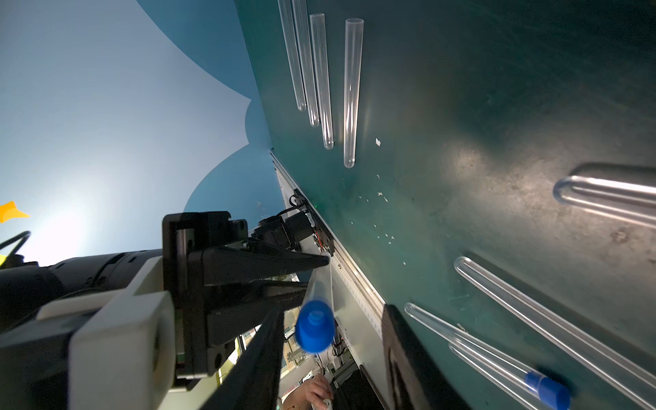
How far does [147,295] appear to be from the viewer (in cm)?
8.9

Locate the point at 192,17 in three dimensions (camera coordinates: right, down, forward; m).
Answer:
(-0.300, -0.355, 0.501)

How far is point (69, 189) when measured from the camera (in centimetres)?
58.0

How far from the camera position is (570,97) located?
102 millimetres

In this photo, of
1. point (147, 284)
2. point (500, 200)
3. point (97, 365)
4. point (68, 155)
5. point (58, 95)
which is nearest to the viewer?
point (97, 365)

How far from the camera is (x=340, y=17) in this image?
0.219 meters

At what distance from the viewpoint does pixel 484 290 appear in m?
0.176

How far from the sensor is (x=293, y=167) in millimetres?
571

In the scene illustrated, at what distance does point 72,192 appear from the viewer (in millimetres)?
585

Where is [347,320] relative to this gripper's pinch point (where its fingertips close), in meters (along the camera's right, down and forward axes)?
(0.048, 0.297, 0.569)

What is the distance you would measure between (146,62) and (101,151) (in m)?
0.243

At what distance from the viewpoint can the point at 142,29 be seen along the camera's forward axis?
0.481 m

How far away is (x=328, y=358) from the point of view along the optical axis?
100.1cm

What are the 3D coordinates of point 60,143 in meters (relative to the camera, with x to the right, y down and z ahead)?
(-0.616, -0.101, 0.527)

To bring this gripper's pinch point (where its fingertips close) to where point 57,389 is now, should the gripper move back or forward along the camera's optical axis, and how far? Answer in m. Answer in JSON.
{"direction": "back", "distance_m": 0.031}

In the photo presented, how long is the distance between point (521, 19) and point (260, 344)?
0.167 meters

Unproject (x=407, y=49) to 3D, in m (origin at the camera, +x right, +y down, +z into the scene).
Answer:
(0.057, -0.096, 0.166)

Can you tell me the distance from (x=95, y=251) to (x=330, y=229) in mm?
731

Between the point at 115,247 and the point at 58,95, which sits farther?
the point at 115,247

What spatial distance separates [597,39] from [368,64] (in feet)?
0.477

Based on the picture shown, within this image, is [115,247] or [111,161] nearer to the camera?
[111,161]

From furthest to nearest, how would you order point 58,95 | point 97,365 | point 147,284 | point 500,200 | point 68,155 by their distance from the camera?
point 68,155 → point 58,95 → point 500,200 → point 147,284 → point 97,365

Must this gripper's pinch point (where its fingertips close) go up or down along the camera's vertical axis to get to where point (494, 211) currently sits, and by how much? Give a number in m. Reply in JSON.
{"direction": "up", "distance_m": 0.038}

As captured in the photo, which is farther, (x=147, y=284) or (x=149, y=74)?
(x=149, y=74)

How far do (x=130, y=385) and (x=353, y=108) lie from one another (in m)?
0.246

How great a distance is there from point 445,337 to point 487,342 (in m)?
0.056

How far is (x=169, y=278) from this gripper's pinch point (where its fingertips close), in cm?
10.2
